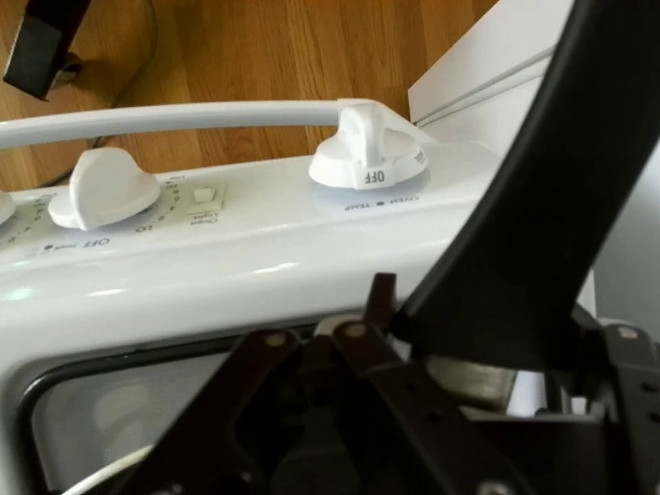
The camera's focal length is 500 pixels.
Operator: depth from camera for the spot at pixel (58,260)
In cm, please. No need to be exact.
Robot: Approximately 24 centimeters
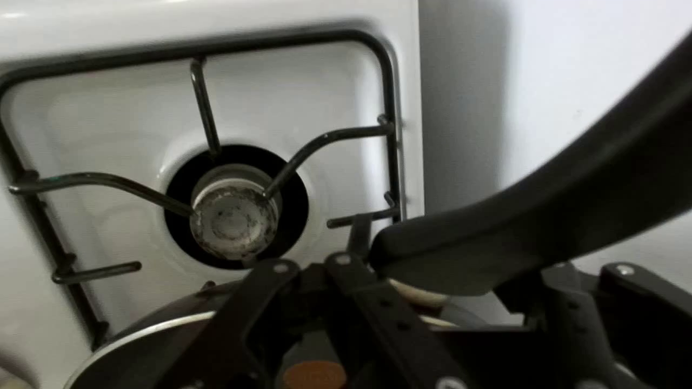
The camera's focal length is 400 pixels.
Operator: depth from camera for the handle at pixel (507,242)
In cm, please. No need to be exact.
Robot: Approximately 10 centimeters
